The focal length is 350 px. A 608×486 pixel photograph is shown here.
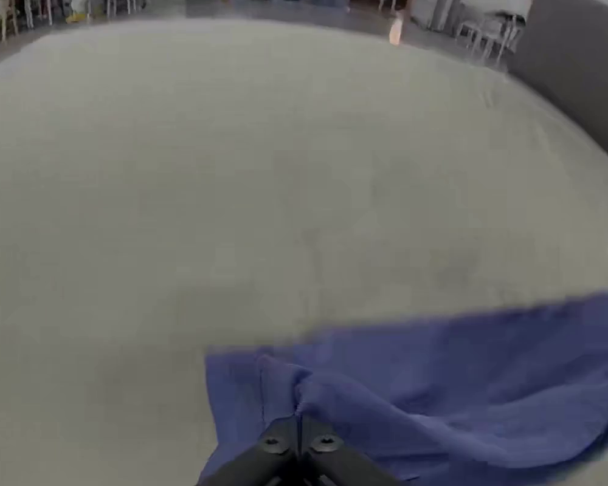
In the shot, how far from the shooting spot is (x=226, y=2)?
4612 millimetres

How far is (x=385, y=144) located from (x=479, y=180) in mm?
162

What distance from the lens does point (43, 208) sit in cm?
32.7

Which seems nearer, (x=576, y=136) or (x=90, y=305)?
(x=90, y=305)

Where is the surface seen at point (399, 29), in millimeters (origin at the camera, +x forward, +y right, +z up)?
(4879, 1569, 3511)

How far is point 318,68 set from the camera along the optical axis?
76.5 cm

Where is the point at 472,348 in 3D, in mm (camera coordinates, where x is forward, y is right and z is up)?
(268, 146, -89)

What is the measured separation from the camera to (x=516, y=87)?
1.163 meters

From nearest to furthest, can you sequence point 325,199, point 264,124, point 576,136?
point 325,199 < point 264,124 < point 576,136

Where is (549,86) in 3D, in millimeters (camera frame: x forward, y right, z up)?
(1086, 989, 648)

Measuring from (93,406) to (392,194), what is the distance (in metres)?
0.396

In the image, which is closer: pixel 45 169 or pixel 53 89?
pixel 45 169

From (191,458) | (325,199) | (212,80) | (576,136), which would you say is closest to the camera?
(191,458)

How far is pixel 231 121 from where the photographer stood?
1.672ft

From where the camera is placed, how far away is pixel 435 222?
40.7cm

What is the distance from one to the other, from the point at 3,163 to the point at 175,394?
448 millimetres

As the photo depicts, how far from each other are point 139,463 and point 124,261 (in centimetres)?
18.2

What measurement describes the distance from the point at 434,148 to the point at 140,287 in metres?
0.501

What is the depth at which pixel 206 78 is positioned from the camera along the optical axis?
63.7 centimetres

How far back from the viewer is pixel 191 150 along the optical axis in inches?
17.25

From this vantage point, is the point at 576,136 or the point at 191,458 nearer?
the point at 191,458

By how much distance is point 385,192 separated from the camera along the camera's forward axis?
0.433m

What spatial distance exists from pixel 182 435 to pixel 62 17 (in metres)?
5.680
